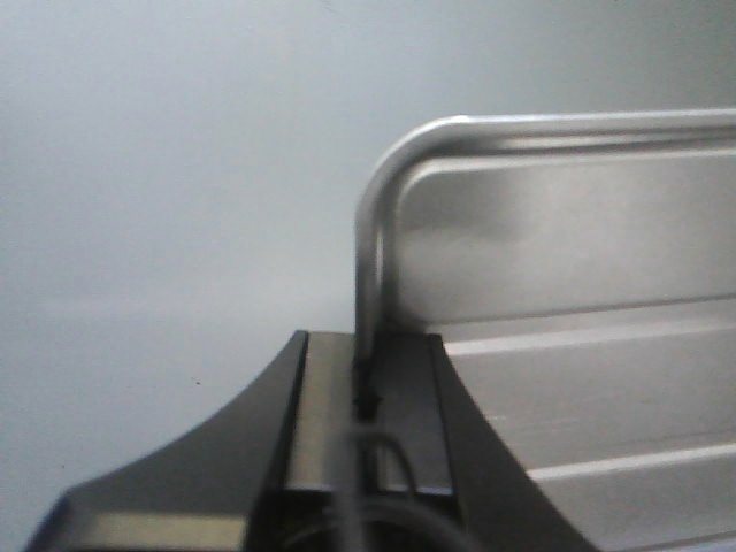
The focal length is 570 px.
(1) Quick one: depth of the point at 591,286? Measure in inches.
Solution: Looks like 5.4in.
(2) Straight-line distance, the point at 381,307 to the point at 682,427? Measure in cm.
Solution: Somewhere around 10.1cm.
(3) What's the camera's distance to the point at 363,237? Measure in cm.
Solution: The camera is 11.6cm from the point at 363,237.
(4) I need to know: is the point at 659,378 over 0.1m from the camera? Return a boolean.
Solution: True
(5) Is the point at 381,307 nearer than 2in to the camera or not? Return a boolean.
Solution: False
